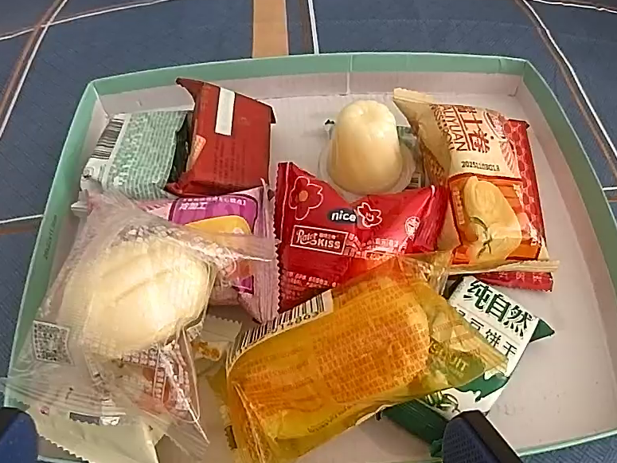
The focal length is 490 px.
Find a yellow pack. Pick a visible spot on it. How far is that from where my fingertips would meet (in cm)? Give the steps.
Where the fingertips would meet: pixel (239, 402), depth: about 12.9 cm
Yellow pack: pixel (347, 360), depth: about 14.8 cm
Forward = object depth - fingertip depth = 14.8 - 12.9 = 1.9 cm
Right of the fingertips: about 3.4 cm
Down from the fingertips: about -0.7 cm
Distance = sqrt(forward^2 + right^2 + down^2) = sqrt(1.9^2 + 3.4^2 + (-0.7)^2) = 4.0 cm
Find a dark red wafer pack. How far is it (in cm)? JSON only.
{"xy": [228, 137], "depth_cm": 23.9}
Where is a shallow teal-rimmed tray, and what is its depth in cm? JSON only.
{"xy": [594, 201], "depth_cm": 20.6}
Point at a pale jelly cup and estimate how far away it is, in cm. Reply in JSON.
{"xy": [367, 145], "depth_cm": 20.2}
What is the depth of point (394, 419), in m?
0.19
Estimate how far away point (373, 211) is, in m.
0.19
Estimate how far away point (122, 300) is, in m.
0.16
